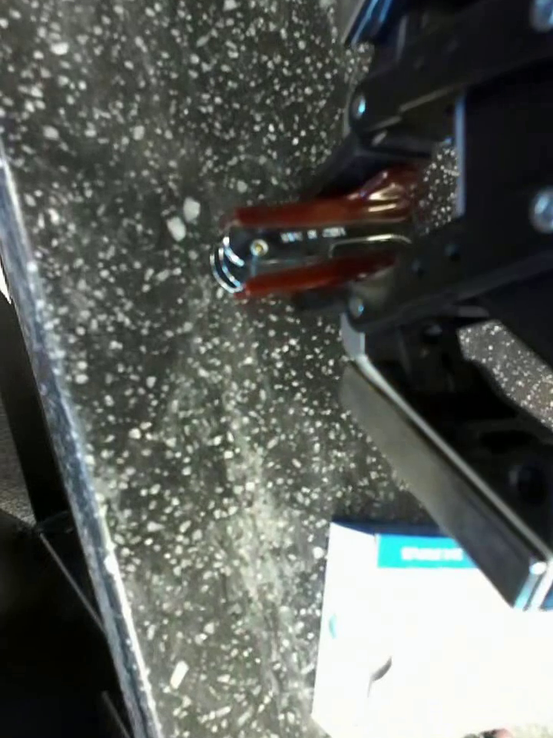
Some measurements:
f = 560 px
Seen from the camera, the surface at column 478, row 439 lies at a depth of 0.091 metres.
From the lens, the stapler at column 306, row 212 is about 0.142 metres away.
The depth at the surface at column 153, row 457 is 0.141 metres.
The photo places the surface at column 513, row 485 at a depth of 0.082 metres.
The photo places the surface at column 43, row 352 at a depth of 0.132 metres.
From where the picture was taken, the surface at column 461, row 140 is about 0.088 metres away.
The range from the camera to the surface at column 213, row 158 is 0.152 metres.
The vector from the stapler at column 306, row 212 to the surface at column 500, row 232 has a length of 0.071 metres.
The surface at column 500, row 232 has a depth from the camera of 0.079 metres.
